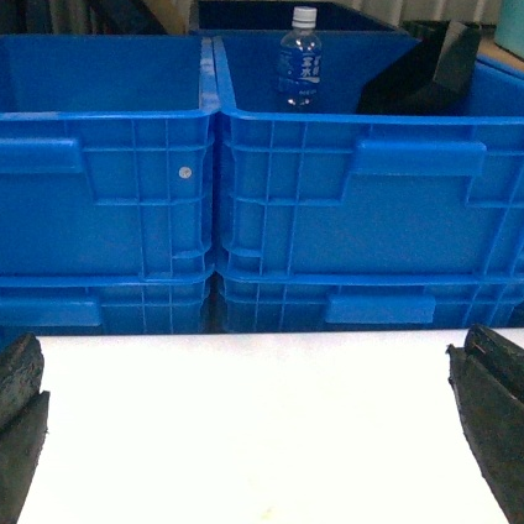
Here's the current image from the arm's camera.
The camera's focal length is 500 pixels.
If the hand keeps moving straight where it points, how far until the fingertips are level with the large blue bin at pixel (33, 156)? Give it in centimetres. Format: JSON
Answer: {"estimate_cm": 28.8}
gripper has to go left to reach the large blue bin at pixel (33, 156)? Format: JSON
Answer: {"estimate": true}
